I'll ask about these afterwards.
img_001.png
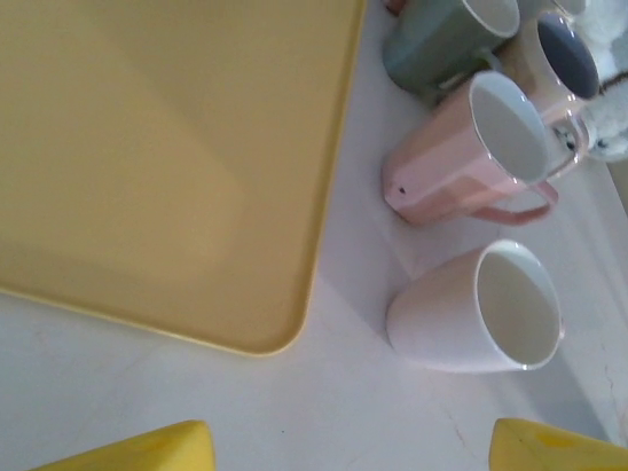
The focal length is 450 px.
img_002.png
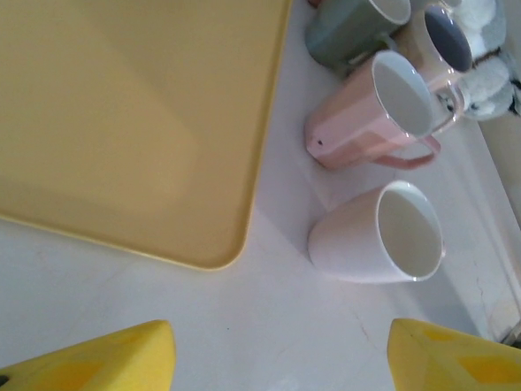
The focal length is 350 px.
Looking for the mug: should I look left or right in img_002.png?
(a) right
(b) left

(a)

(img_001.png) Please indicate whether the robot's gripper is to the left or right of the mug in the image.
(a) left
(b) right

(a)

